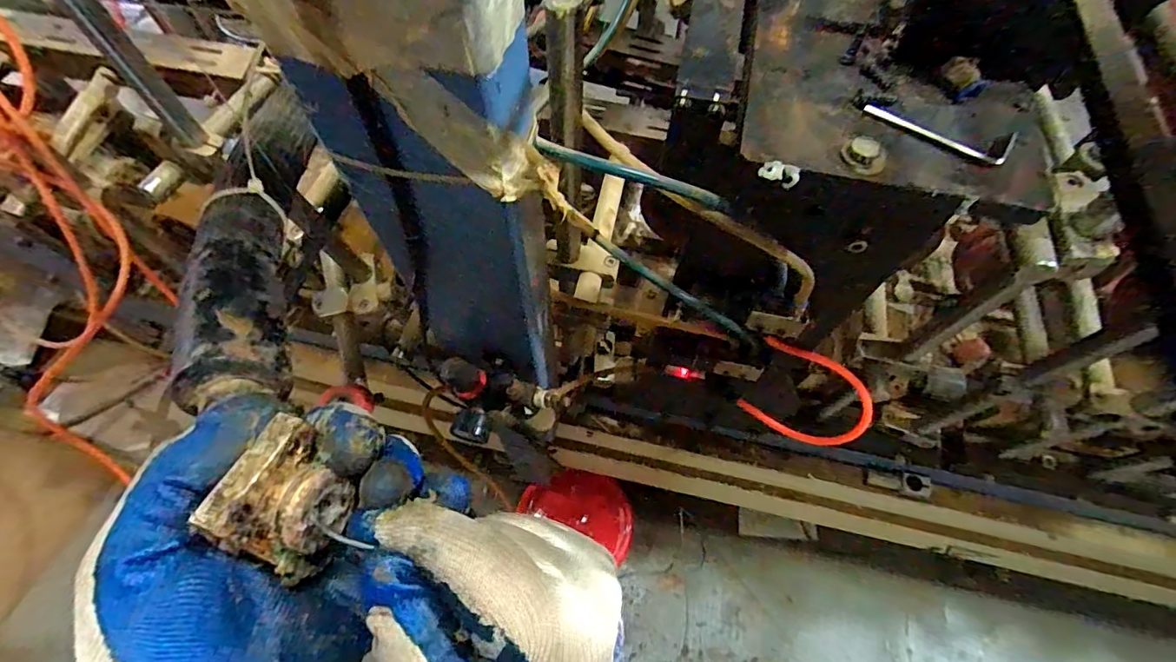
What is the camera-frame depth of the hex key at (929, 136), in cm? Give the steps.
Edges: (863, 113), (1014, 144)
Real size across the view ≈ 8.3 cm
Apparent size = √((1014 − 863)² + (144 − 113)²) = 154 px
Focal length ≈ 500 px
Depth = focal length × real size ÷ apparent size = 500 × 8.3 ÷ 154 = 26.9 cm
